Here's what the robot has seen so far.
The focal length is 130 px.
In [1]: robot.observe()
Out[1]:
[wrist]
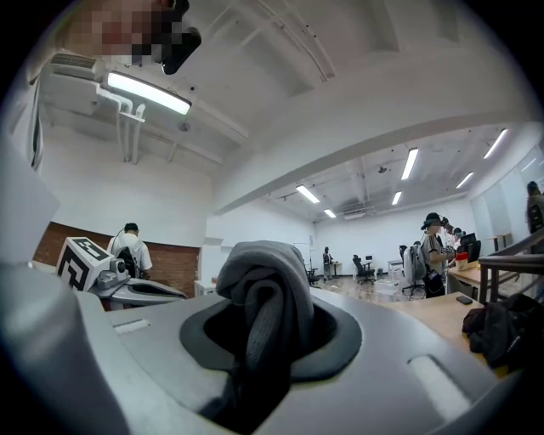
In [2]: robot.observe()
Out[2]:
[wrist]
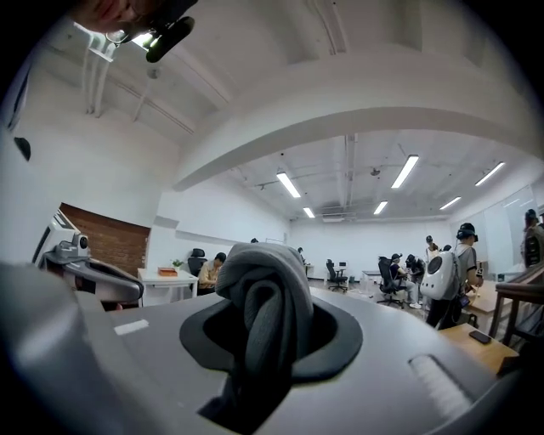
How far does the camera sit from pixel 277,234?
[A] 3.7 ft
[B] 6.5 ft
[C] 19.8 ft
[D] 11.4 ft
C
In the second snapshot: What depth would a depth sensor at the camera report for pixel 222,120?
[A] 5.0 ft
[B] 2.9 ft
A
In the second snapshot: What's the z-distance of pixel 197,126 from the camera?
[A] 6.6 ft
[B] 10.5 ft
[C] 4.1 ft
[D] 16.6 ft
A
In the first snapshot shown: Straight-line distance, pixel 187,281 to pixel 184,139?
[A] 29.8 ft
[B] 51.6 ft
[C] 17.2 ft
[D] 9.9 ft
D
